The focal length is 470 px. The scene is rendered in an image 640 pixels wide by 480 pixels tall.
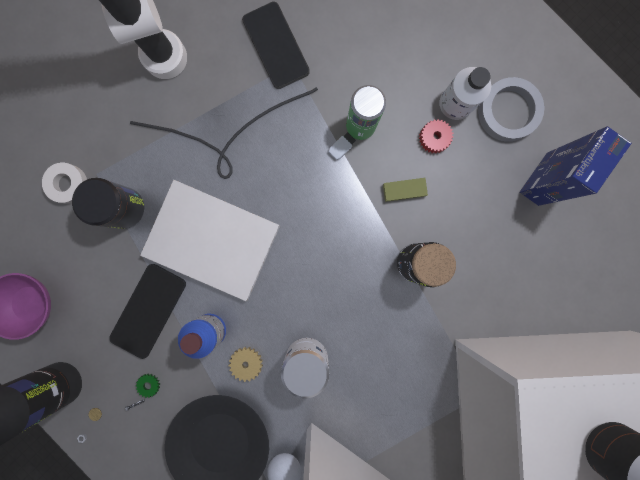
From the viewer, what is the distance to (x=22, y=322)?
821 mm

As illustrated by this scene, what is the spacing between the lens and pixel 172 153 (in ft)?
2.739

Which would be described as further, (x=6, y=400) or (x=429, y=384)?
(x=429, y=384)

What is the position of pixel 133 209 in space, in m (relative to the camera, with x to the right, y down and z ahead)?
(-0.309, -0.051, 0.781)

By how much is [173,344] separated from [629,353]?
2.342 feet

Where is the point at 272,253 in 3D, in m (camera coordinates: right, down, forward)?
(-0.084, 0.024, 0.830)

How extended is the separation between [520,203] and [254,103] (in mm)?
504

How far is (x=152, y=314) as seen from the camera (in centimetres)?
81.9

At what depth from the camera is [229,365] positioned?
2.667ft

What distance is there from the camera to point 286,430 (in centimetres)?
82.2

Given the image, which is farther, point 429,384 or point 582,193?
point 429,384

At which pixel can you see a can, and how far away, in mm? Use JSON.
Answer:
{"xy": [305, 368], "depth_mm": 716}

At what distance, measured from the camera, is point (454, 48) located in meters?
0.841

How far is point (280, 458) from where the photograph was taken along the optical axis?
784mm

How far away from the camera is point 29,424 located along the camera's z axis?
68.4 cm

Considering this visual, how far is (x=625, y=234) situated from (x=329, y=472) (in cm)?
64.8

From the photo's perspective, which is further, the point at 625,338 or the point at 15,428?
the point at 625,338

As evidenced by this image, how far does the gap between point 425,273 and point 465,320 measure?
7.68 inches
